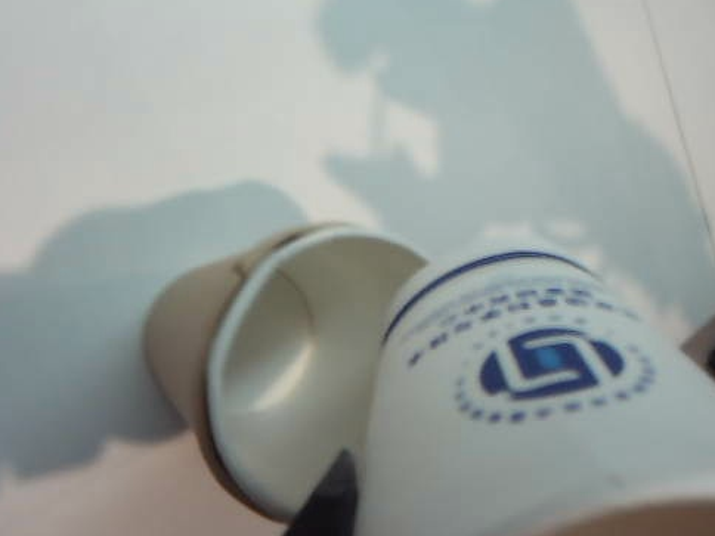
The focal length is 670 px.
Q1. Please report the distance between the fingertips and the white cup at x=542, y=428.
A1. 0.031 m.

